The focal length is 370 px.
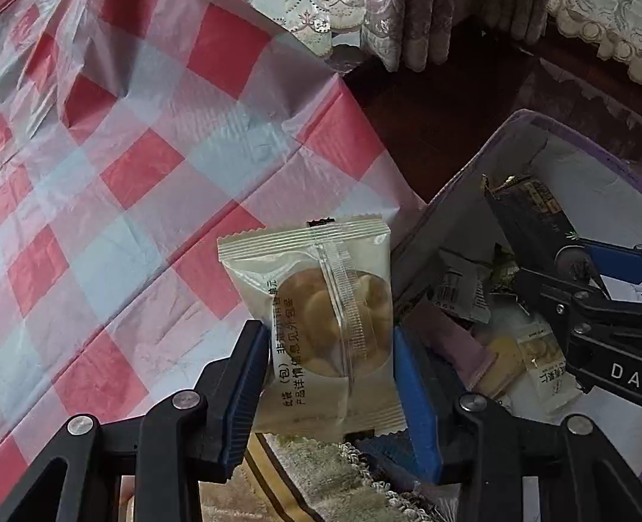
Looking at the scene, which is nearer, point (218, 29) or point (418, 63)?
point (218, 29)

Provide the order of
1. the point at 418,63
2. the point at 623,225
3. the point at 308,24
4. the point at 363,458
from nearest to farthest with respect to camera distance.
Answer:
the point at 363,458 < the point at 623,225 < the point at 308,24 < the point at 418,63

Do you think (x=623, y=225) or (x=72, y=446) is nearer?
(x=72, y=446)

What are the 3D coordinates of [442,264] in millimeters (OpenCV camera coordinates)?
(110, 4, 325)

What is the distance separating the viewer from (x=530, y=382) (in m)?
0.28

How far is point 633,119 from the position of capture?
116.3 centimetres

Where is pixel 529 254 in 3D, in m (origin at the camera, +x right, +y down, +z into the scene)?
(0.106, -0.002, 0.168)

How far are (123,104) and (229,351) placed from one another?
23.3 centimetres

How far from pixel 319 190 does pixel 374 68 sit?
1.07 metres

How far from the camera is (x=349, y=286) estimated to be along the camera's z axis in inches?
4.72

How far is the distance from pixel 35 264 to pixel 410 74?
133.4 centimetres

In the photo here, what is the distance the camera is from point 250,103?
240mm

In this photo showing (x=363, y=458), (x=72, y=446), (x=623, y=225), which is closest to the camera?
(x=72, y=446)

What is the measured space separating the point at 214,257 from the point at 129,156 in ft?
0.40

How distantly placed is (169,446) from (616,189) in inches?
15.40

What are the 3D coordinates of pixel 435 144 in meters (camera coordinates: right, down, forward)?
(0.360, -0.363, 1.087)

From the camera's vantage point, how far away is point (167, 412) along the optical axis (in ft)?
0.24

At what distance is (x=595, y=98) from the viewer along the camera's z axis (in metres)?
1.23

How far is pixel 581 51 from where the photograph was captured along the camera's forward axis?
1.14m

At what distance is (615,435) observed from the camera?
0.757ft

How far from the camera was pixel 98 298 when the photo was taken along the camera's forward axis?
0.20 m

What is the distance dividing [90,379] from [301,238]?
157 mm

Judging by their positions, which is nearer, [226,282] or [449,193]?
[226,282]
